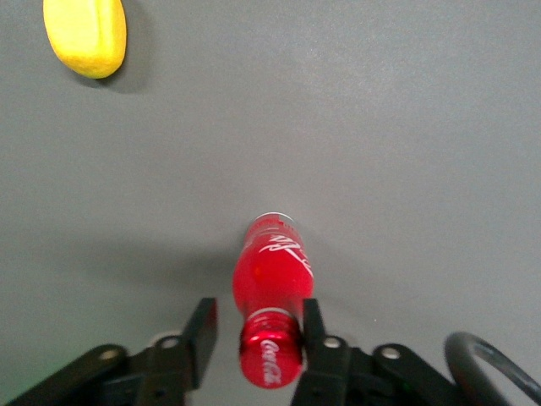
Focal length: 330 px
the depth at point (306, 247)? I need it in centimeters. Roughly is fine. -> 31
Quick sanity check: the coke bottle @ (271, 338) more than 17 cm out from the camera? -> no
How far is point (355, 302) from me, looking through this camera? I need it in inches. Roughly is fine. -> 13
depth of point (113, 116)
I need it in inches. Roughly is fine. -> 11
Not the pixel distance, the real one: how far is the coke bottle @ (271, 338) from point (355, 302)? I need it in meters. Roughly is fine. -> 0.22
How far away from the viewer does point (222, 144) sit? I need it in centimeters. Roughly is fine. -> 29
